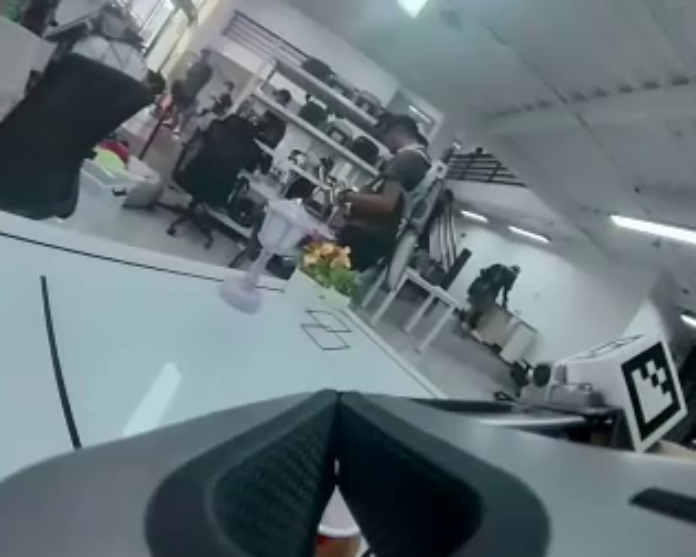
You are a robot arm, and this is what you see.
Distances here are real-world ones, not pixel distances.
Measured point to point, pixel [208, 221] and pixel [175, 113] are 1.47 meters apart.
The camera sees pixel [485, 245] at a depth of 4.95 meters.
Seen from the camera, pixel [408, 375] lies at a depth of 0.70 meters.
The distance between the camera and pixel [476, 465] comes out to 0.07 meters.
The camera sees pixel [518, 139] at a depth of 3.48 meters.
